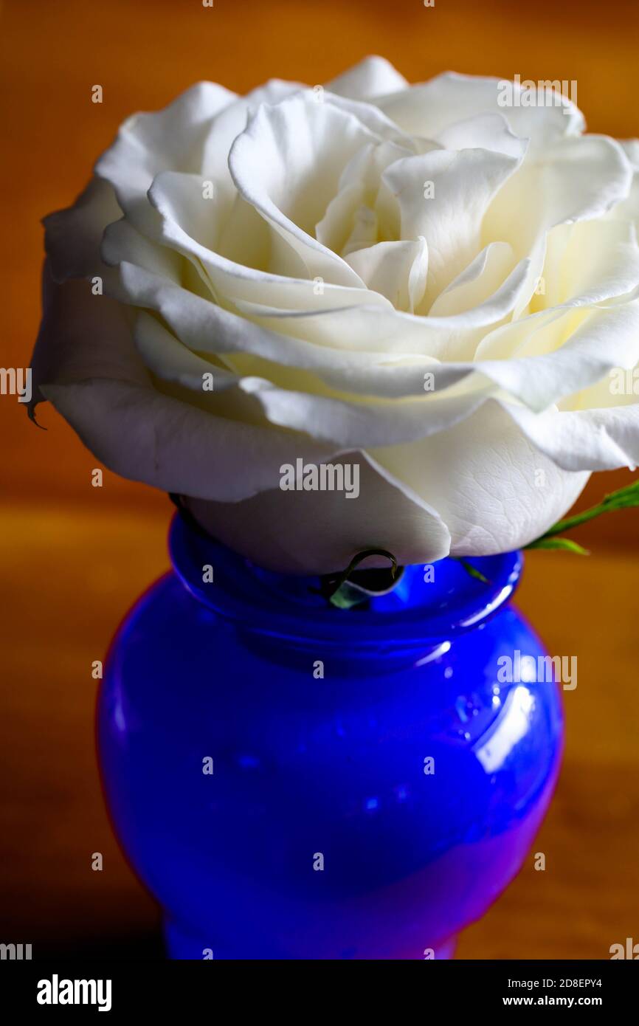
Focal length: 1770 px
- The vase rim — real length?
- 59 millimeters
- Please identify which of the outer rose petal at (485, 482) and the green leaf at (558, 545) is nearest the camera.
- The outer rose petal
- is the cobalt blue vase at (323, 754) thinner than 50 millimeters across
(yes/no)
- No
- How far away from the viewer does the vase rim sit?
- 316 millimeters
